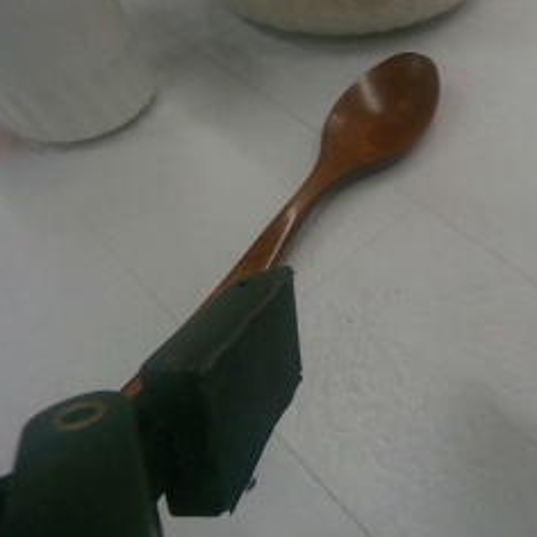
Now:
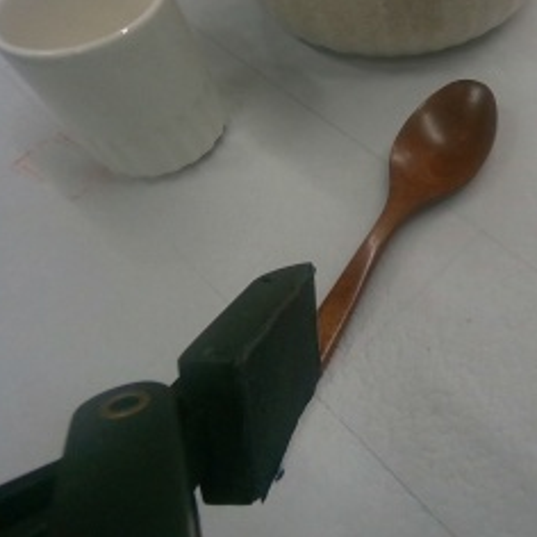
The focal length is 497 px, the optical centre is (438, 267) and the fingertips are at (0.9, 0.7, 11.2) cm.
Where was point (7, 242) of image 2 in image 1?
out of view
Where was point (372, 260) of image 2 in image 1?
[292, 225]
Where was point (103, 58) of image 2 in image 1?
out of view
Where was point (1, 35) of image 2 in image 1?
out of view
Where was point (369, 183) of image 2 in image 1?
[300, 154]
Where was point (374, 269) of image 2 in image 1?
[294, 235]
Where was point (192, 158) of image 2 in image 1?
[111, 125]
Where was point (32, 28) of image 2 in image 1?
out of view
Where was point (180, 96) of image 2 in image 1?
[95, 51]
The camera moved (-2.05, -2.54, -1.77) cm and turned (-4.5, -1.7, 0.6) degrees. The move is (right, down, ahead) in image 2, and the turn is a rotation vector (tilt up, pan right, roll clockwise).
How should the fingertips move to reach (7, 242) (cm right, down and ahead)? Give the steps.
Match in image 1: out of view, so can't triangulate
Estimated depth ≈ 20.9 cm
Right of the camera ≈ -18.3 cm
Down from the camera ≈ -1.1 cm
From the fingertips = (right, down, depth) − fingertips = (-18.3, -1.1, 20.9) − (0.9, 0.7, 11.2) = (-19.2, -1.8, 9.7) cm
Is that point where the fingertips would close? no
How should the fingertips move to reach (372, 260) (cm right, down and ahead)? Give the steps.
Match in image 1: (292, 225)
Lens distortion: small
Without the rotation = (292, 225) rotated by (4.5, 1.7, -0.6) degrees = (306, 187)
Shift in y = 187 − 260 = -73 px
Pixels from centre = 187 − 267 = -80 px
Depth = (focal length × move down − pixels from centre × move ahead) ÷ shift = (497 × (-2.54) − (-80) × (-1.77)) ÷ (-73) = (-1262.38 − 141.6) ÷ (-73) = -1403.98 ÷ (-73) = 19.2 cm
Right of the camera = (x − centre x) × depth ÷ focal length = (372 − 438) × 19.2 ÷ 497 = -2.5 cm
Down from the camera = (y − centre y) × depth ÷ focal length = (260 − 267) × 19.2 ÷ 497 = -0.3 cm
From the fingertips = (right, down, depth) − fingertips = (-2.5, -0.3, 19.2) − (0.9, 0.7, 11.2) = (-3.4, -1.0, 8.0) cm
Is that point where the fingertips would close? no
